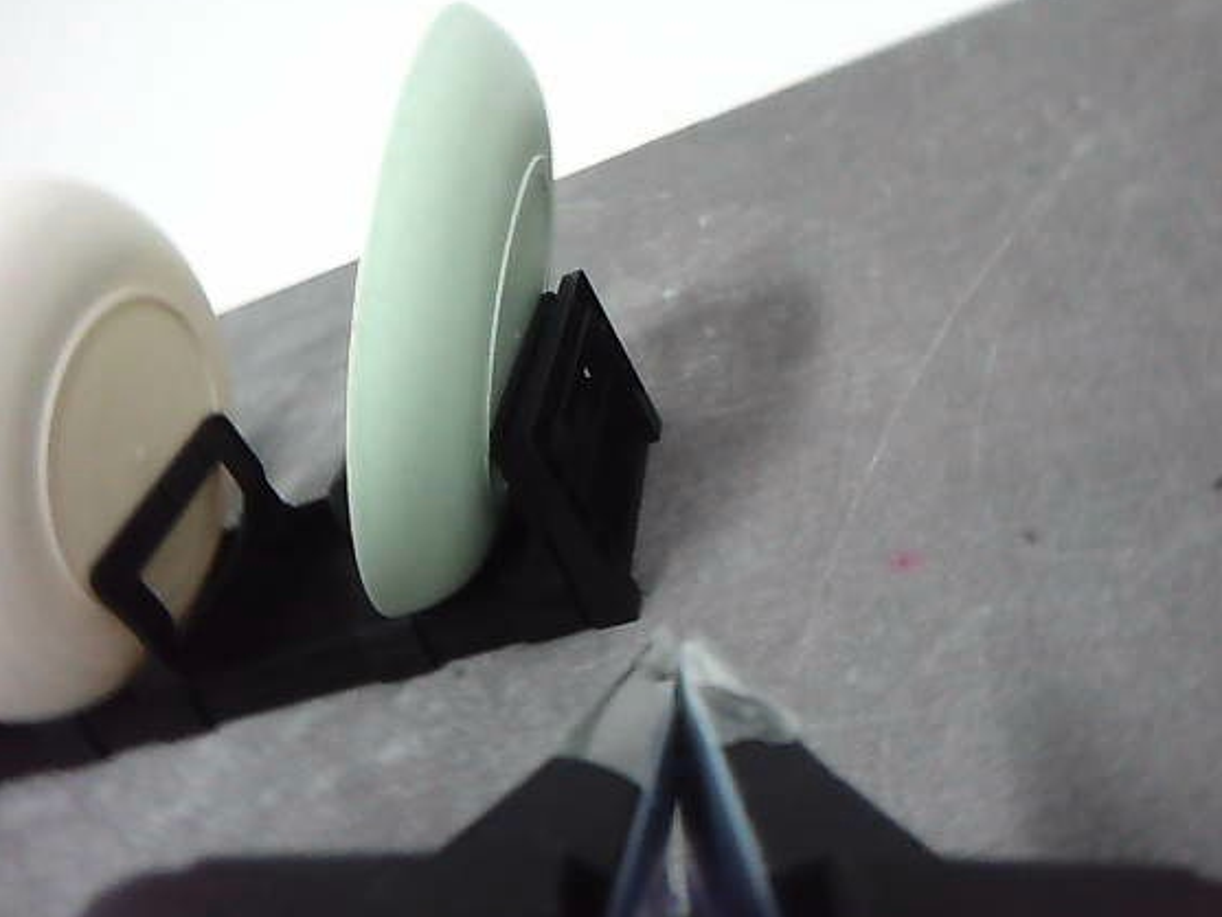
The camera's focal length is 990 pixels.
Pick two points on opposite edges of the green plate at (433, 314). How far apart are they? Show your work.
True size: about 17.8 cm
Opposite edges: (381, 613), (506, 34)
Size in the image = sqrt((506 - 381)^2 + (613 - 34)^2) = 592 px
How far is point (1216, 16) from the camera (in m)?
0.514
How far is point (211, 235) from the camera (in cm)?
82.5
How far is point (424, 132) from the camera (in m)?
0.252
